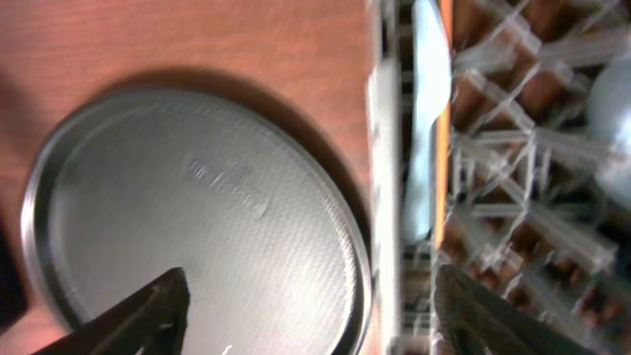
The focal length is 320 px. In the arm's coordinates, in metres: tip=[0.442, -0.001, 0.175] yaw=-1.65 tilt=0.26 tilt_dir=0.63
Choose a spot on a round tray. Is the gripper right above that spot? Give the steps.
Round tray: at (174, 183)
Going straight down, the gripper lands at: (351, 168)
Gap right in the image ≈ -0.167 m
Gap up in the image ≈ -0.020 m
Image right, in the arm's axes = (cos(yaw), sin(yaw)) = (cos(-1.65), sin(-1.65)) = (-0.079, -0.997)
Image up, in the arm's axes = (-sin(yaw), cos(yaw)) = (0.997, -0.079)
Move = gap right * image right + gap up * image up = -0.167 * (-0.079, -0.997) + (-0.020) * (0.997, -0.079) = (-0.007, 0.168) m
Target = tip + move = (0.442, -0.001) + (-0.007, 0.168) = (0.435, 0.167) m
Distance to move = sqrt((-0.007)^2 + 0.168^2) = 0.168 m
Lined up (within 0.02 m)? 0.168 >= 0.02, so no
